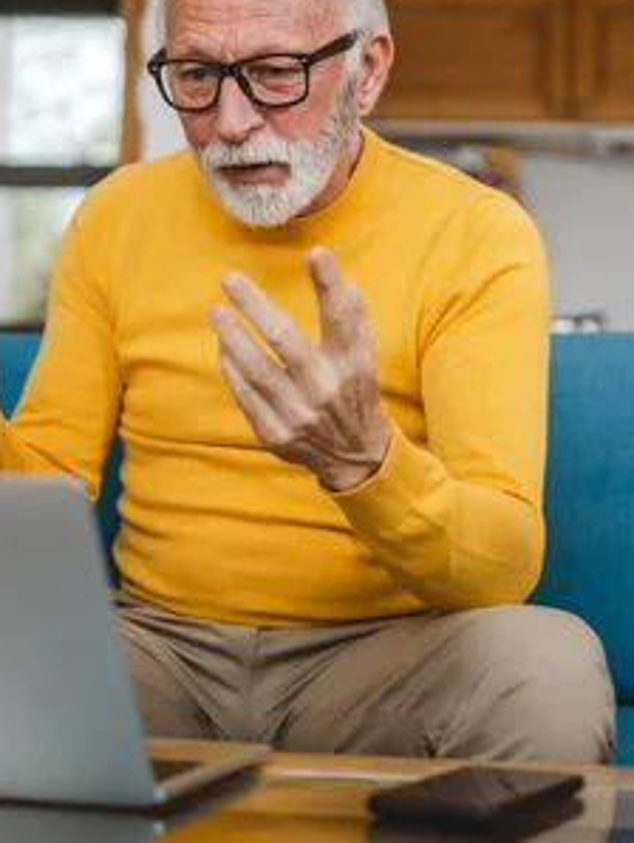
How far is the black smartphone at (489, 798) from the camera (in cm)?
83.0
